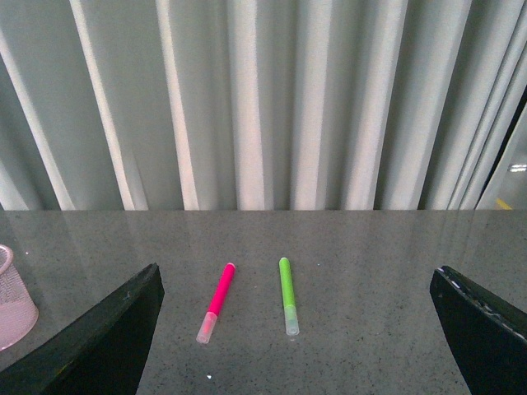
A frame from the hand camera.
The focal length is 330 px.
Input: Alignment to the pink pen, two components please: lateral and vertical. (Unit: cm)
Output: left: 7.7 / down: 26.6
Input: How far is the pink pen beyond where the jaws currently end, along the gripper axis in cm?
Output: 20.4
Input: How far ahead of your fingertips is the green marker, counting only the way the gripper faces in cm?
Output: 24.9
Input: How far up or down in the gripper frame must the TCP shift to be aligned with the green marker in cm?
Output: down: 26.5
